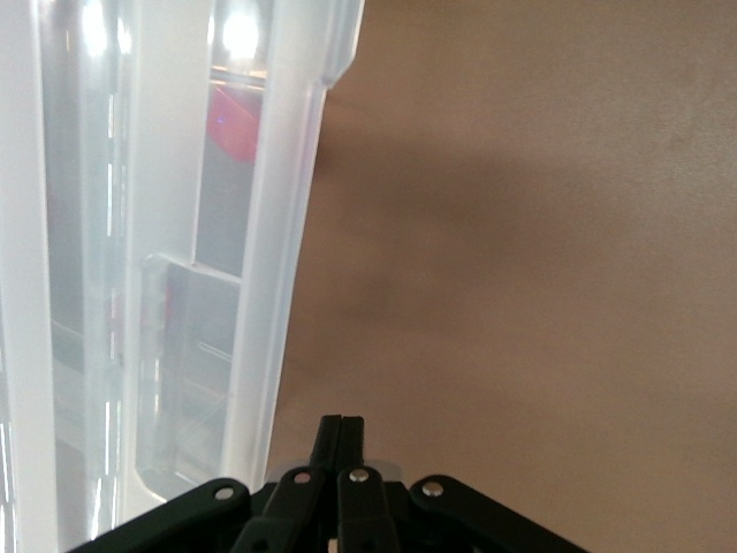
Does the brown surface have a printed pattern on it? No, it looks plain, with only soft shading across it.
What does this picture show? It shows a black gripper next to a see-through plastic container on a brown surface.
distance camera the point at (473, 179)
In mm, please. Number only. 256
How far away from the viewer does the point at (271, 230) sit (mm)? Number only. 182
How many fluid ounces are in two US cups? 16 fluid ounces
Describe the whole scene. A clear plastic container stands on the left, with bright reflections on its surface and something red showing through it. The rest of the background is a plain brown surface with a soft shadow. A black gripper with metal screws or pins reaches in from the bottom edge.
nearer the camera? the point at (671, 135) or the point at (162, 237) point at (671, 135)
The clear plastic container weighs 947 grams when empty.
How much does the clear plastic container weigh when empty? 947 grams
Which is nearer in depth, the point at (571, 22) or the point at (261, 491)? point at (261, 491)
